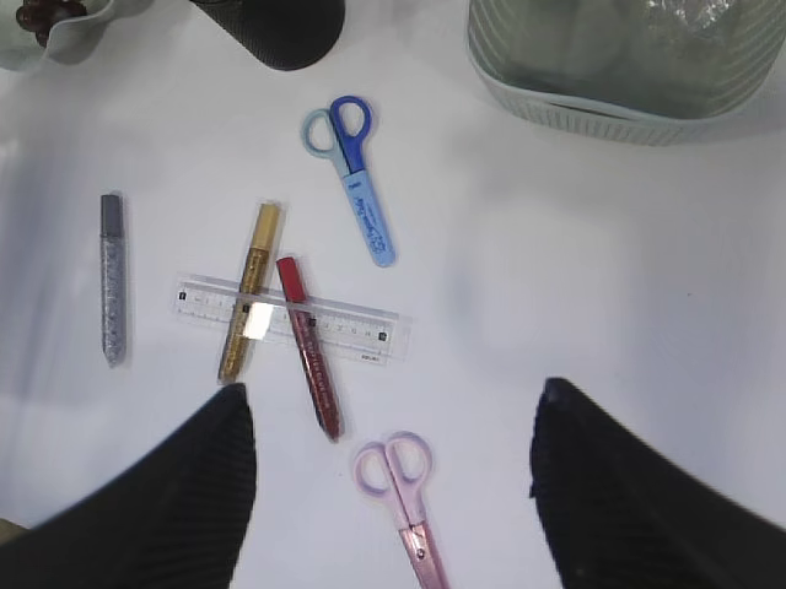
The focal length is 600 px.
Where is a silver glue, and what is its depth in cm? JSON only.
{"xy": [109, 276], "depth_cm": 45.4}
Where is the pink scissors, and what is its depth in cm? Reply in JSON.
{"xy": [405, 496], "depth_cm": 38.9}
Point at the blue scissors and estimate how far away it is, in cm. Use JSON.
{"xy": [357, 178], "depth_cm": 41.3}
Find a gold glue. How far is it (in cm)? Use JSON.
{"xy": [248, 288], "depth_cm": 42.3}
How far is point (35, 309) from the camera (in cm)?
48.2
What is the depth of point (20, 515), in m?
0.47
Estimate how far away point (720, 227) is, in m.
0.36
